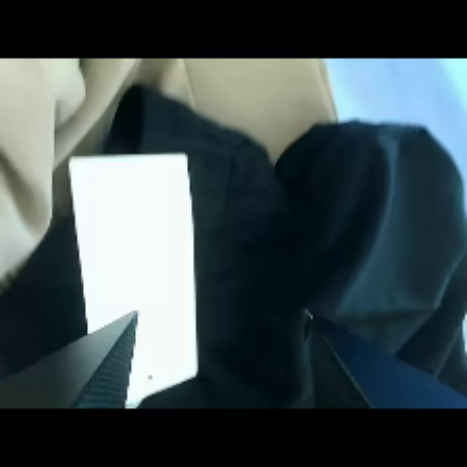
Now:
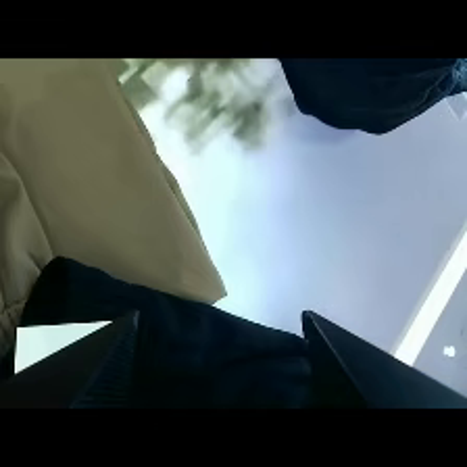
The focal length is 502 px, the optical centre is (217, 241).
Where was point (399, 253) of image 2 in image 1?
out of view
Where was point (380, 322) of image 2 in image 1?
out of view
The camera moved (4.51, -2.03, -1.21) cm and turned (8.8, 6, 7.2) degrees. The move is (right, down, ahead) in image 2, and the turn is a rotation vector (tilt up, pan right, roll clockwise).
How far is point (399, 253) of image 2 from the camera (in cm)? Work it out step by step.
In image 1: out of view, so can't triangulate
Estimated depth ≈ 41.8 cm
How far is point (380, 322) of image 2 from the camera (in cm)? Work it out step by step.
In image 1: out of view, so can't triangulate
Estimated depth ≈ 40.8 cm
